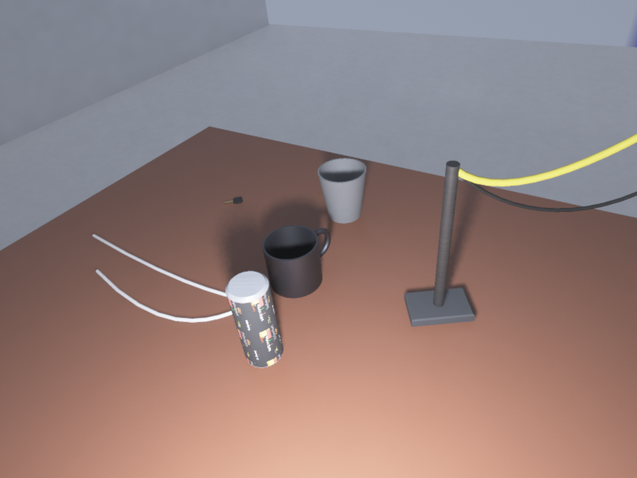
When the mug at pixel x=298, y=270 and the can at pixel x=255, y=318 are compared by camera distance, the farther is the mug.
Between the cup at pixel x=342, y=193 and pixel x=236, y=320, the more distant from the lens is the cup at pixel x=342, y=193.
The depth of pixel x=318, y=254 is 694 mm.
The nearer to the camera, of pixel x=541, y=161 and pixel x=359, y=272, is pixel x=359, y=272.
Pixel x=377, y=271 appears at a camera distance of 735 mm.
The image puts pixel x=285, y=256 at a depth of 754 mm.
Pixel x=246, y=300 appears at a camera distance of 525 mm.
